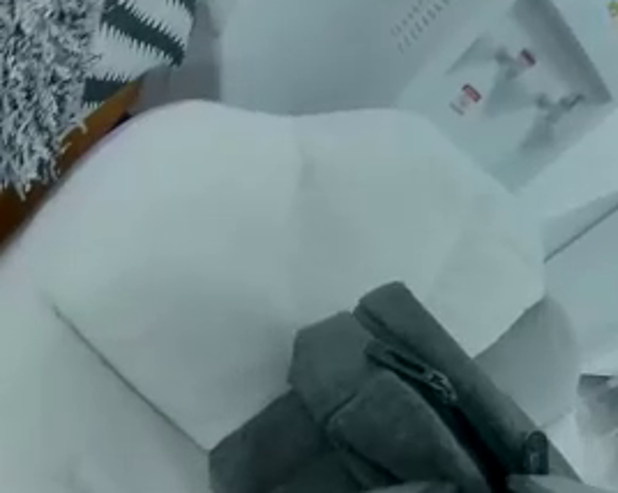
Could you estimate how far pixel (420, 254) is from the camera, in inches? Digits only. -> 16.3
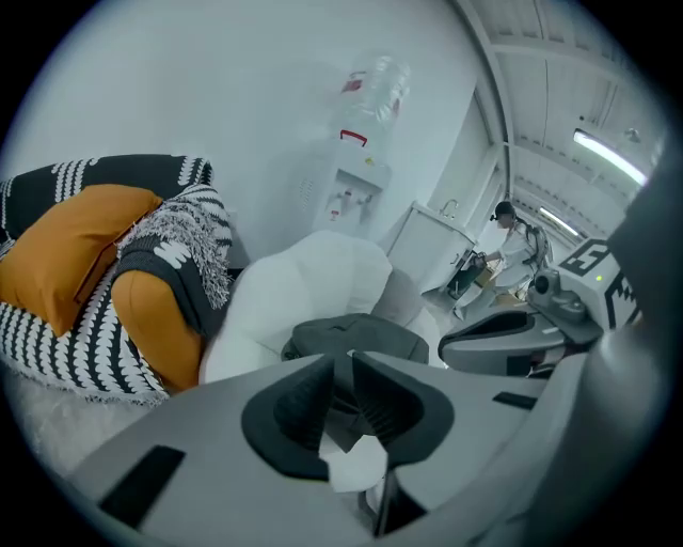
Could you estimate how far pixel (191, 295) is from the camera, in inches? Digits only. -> 7.6
